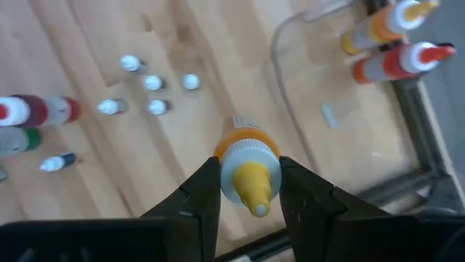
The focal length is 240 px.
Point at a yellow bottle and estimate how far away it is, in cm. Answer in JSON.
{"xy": [248, 153], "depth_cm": 9.7}
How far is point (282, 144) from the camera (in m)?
0.326
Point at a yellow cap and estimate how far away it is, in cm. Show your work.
Position in the image: (252, 178)
Edges: (235, 189), (271, 189)
Size in pixels = 271 - 235 = 36 px
Actual size ~ 1.4 cm
Distance = focal length * actual size / size in pixels = 240 * 1.4 / 36 = 9.3 cm
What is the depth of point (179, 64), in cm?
31.3
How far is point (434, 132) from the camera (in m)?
0.316
